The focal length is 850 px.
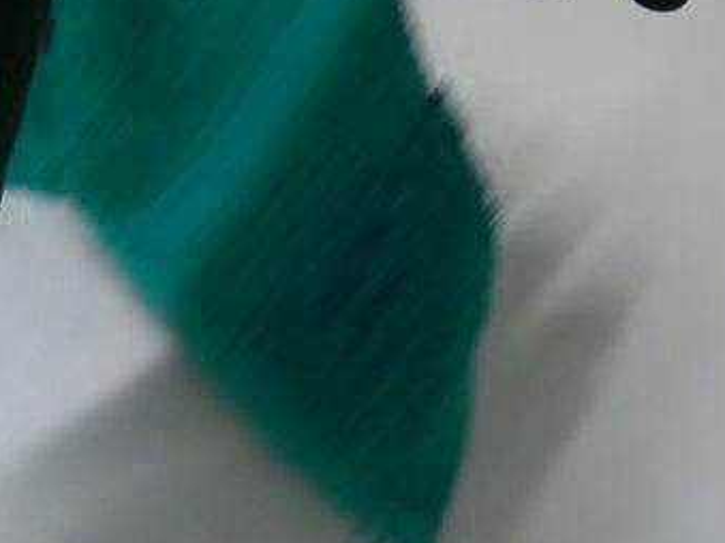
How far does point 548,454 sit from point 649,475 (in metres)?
0.03

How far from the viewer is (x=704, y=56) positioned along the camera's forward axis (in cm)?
37.0

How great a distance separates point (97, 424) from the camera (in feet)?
0.60

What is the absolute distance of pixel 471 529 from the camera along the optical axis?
0.19 metres

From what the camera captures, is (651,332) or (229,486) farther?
(651,332)

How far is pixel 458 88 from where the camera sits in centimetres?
29.8

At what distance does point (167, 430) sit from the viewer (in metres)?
0.18

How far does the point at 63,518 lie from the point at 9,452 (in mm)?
18

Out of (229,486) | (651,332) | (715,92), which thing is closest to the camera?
(229,486)

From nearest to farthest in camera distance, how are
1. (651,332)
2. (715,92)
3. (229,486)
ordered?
(229,486) < (651,332) < (715,92)

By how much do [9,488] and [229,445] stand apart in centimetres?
4.5

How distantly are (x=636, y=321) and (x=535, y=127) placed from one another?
83 mm

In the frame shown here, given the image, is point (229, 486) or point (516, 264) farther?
point (516, 264)

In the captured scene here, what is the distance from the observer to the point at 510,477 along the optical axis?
202 mm

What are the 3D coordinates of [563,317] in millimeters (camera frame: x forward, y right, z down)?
(242, 58, 13)

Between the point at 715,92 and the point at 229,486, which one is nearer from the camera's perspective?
the point at 229,486

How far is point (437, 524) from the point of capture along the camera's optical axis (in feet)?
0.62

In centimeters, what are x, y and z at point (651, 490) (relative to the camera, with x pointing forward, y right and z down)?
(21.1, 7.4, 5.6)

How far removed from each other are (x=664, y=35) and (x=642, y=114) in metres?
0.07

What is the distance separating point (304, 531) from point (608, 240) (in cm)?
14.6

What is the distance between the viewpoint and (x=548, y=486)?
203 millimetres

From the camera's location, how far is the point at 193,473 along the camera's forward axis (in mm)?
180

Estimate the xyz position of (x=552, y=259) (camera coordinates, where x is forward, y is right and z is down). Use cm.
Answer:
(25.7, 5.9, -0.4)
